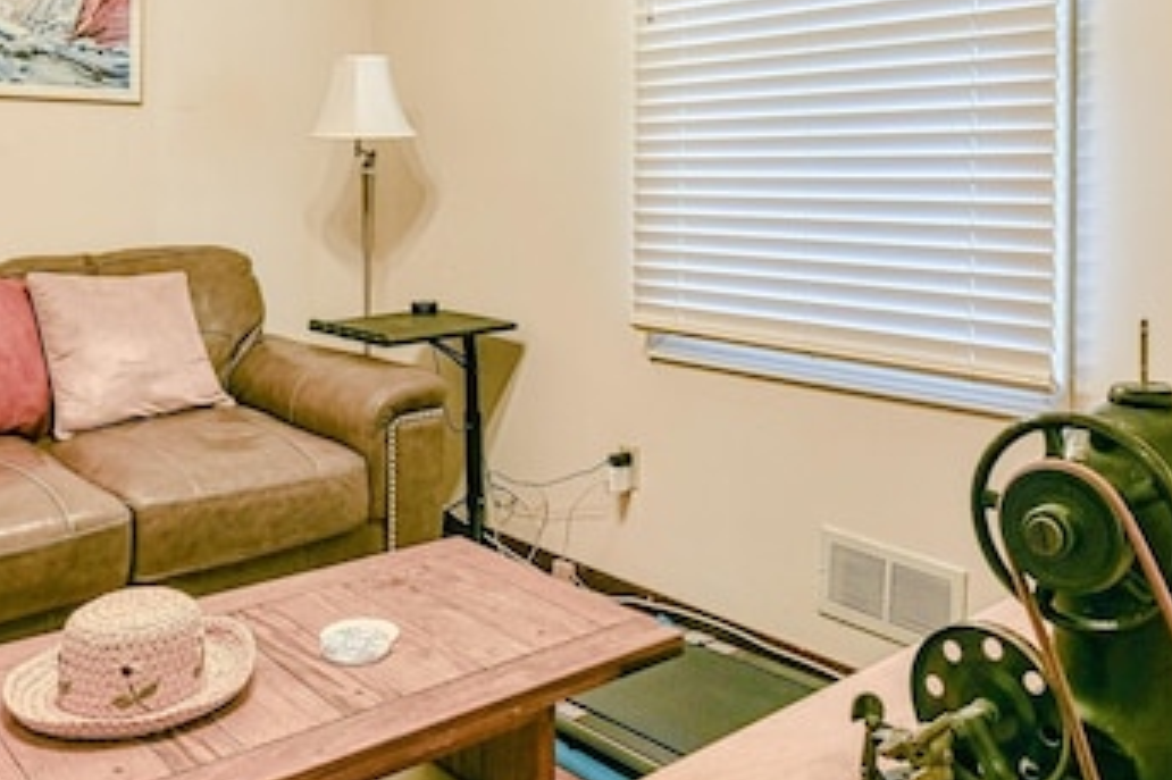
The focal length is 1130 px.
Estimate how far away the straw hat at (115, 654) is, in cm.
146.5
